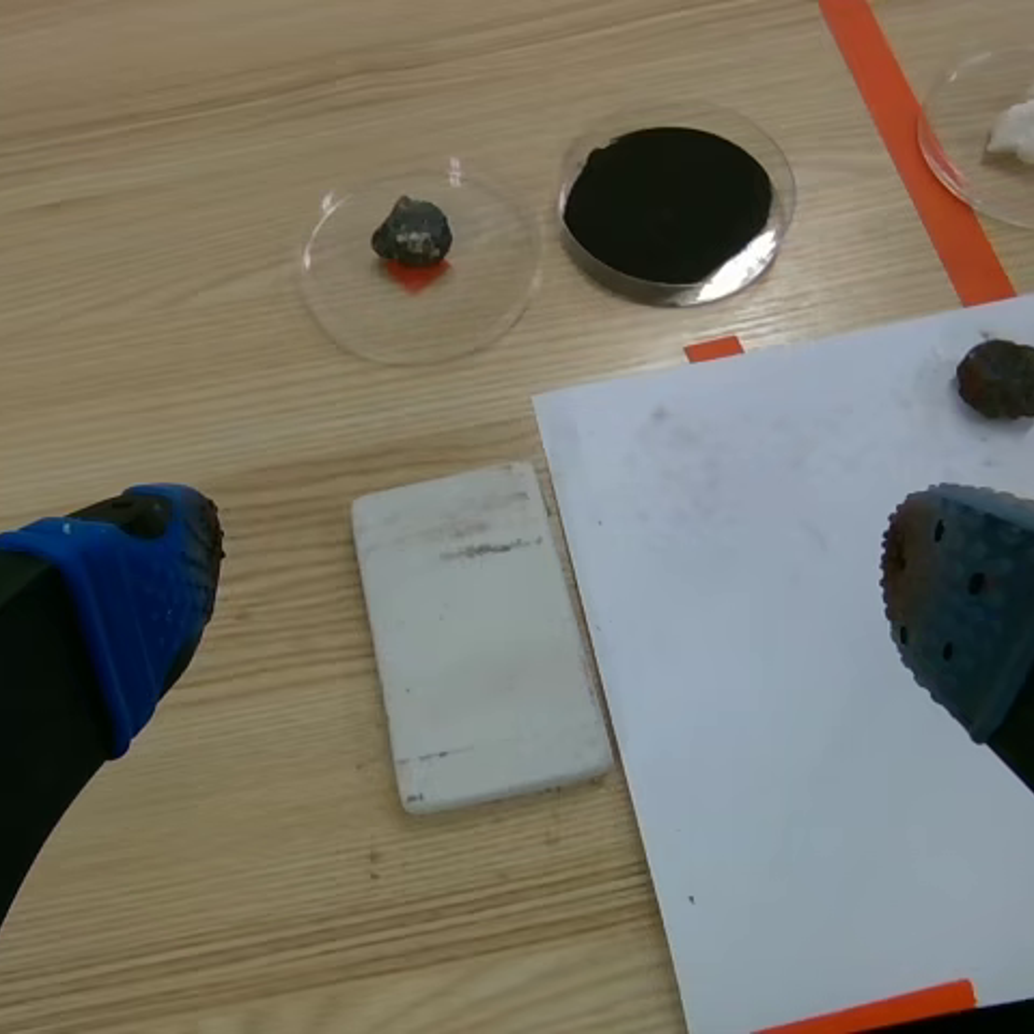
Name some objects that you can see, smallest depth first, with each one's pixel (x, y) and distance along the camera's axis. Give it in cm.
- orange tape strip: [729, 345], 30.1 cm
- orange tape strip: [968, 257], 30.8 cm
- dark rock: [416, 233], 30.8 cm
- clear petri dish: [378, 311], 31.7 cm
- black powder: [662, 205], 32.1 cm

